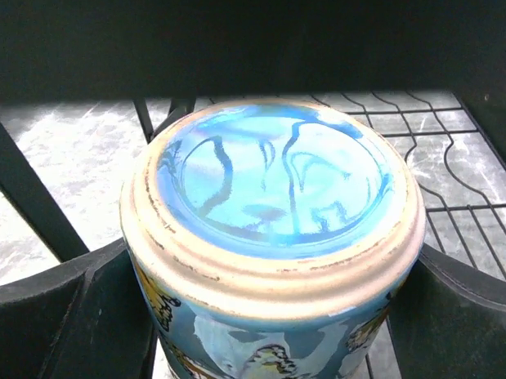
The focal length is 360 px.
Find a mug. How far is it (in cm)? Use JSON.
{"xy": [272, 211], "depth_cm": 8.8}
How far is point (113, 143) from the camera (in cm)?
35.2
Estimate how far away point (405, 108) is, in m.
0.375
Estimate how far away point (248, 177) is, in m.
0.096
